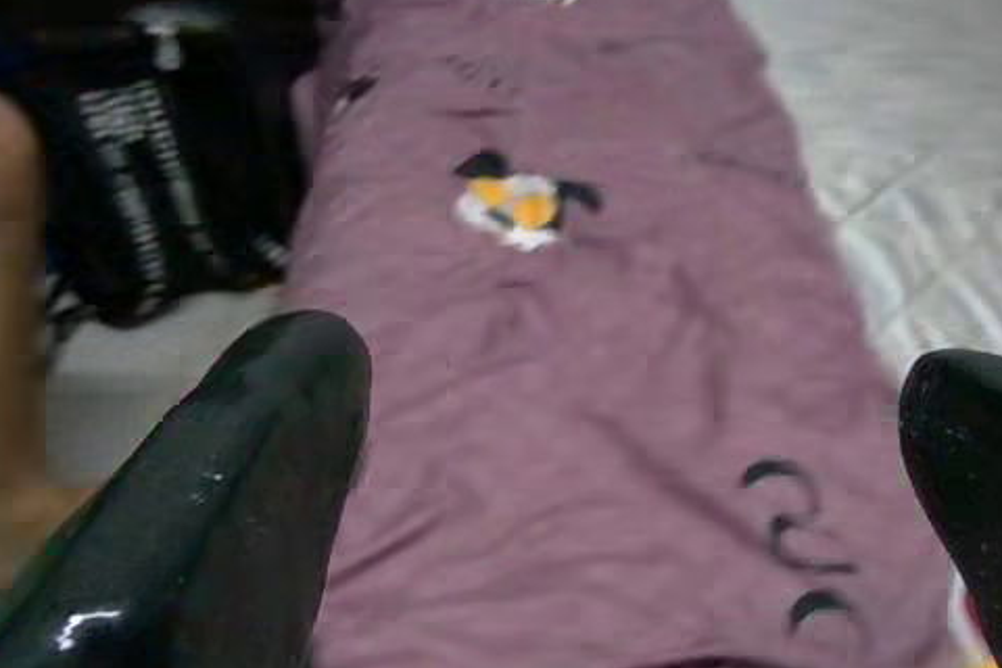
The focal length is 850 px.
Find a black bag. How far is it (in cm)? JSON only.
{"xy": [174, 165], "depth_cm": 107.2}
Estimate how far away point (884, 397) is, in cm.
51.8
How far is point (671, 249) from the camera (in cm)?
65.3
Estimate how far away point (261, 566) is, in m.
0.069
